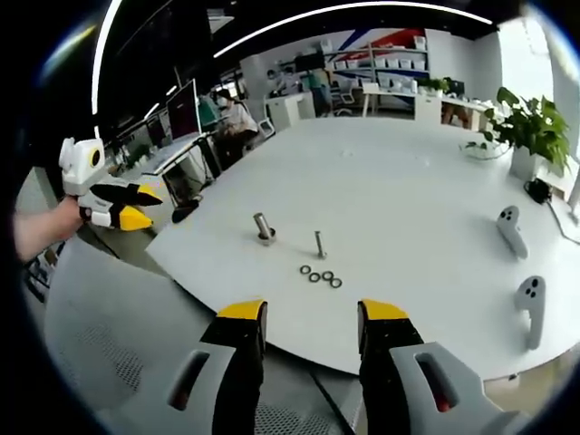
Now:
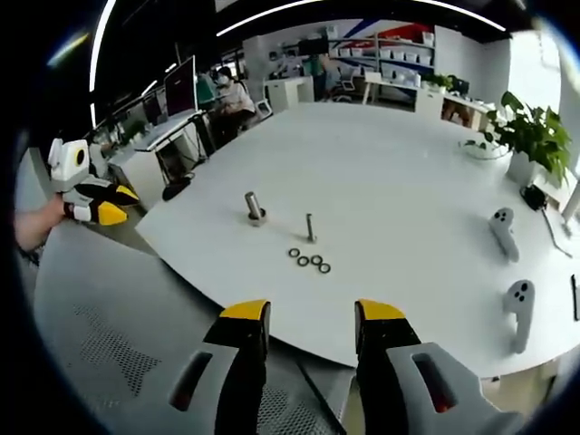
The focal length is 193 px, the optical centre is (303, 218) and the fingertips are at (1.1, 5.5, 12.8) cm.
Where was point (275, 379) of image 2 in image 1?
[289, 391]
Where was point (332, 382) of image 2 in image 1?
[345, 392]
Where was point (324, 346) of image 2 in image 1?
[336, 357]
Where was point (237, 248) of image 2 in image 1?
[249, 268]
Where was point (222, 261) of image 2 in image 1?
[234, 280]
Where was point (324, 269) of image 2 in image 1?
[336, 284]
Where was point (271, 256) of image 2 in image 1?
[282, 273]
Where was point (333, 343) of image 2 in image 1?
[344, 354]
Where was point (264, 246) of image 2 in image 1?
[275, 265]
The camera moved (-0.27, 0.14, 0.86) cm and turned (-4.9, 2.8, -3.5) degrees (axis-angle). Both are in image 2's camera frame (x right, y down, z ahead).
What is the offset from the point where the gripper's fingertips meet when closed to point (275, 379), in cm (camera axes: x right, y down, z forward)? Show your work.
In image 1: (289, 391)
Lens distortion: too large to triangulate
Depth ≈ 17.5 cm
Right of the camera ≈ -3.6 cm
Down from the camera ≈ 19.9 cm
Offset = (right, down, depth) - fingertips = (-3.6, 19.9, 17.5) - (1.1, 5.5, 12.8) = (-4.7, 14.4, 4.7) cm
Is that point where the fingertips would close? no
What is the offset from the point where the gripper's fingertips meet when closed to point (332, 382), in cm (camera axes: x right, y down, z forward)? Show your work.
In image 1: (345, 392)
Lens distortion: too large to triangulate
Depth ≈ 16.5 cm
Right of the camera ≈ 3.4 cm
Down from the camera ≈ 19.5 cm
Offset = (right, down, depth) - fingertips = (3.4, 19.5, 16.5) - (1.1, 5.5, 12.8) = (2.3, 14.0, 3.7) cm
Is that point where the fingertips would close? no
